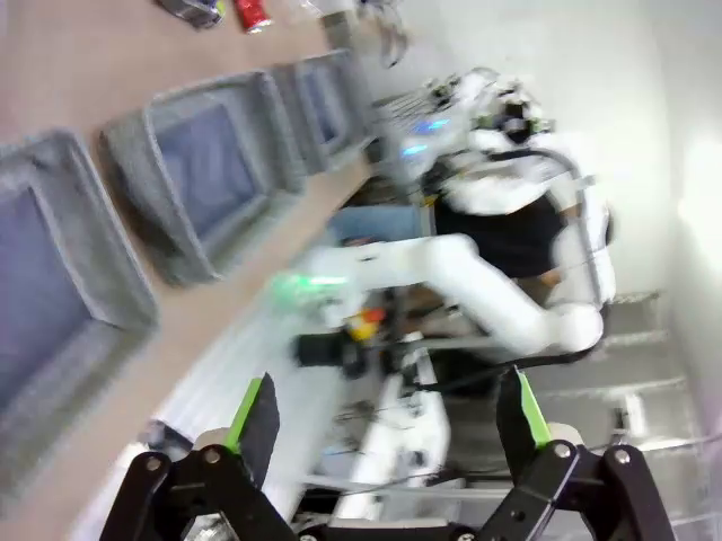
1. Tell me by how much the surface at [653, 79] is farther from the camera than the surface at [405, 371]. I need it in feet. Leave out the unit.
3.8
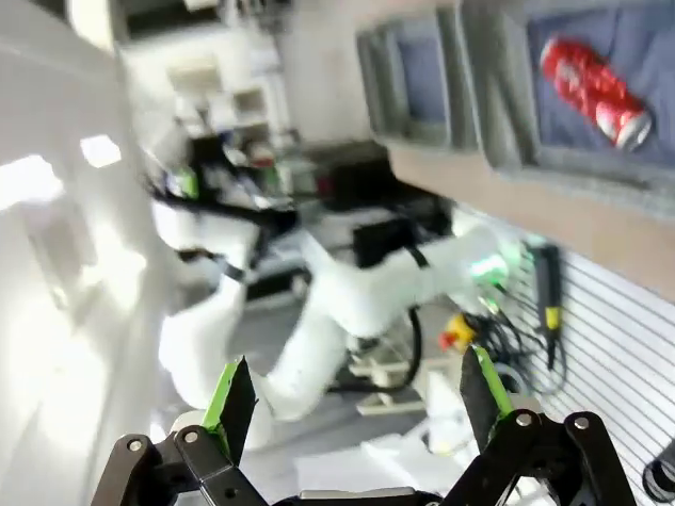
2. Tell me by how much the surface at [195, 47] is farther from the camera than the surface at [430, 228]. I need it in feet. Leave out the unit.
8.8
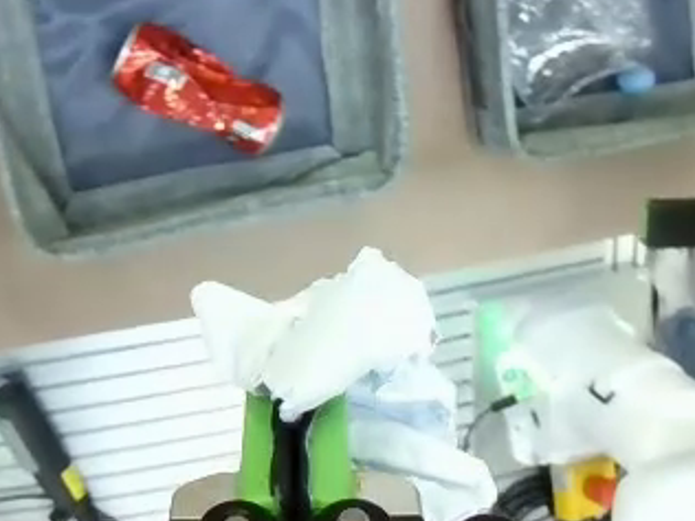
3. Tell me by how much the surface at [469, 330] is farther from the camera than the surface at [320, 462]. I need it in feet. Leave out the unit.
2.5
